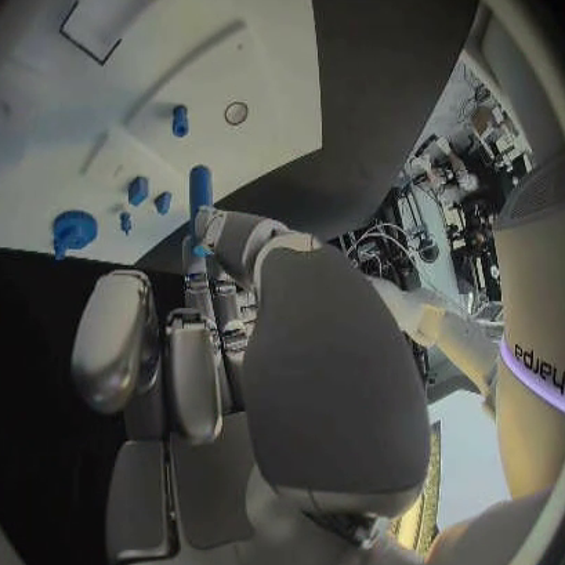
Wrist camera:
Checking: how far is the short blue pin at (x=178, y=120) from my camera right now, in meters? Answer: 0.112 m
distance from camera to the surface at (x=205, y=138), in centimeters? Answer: 15.5 cm
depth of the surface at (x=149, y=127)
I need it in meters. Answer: 0.114 m
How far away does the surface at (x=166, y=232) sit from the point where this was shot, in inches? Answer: 10.7 in
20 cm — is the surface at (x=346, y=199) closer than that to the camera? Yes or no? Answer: no
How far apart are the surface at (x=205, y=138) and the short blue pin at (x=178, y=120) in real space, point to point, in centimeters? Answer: 4.5 cm
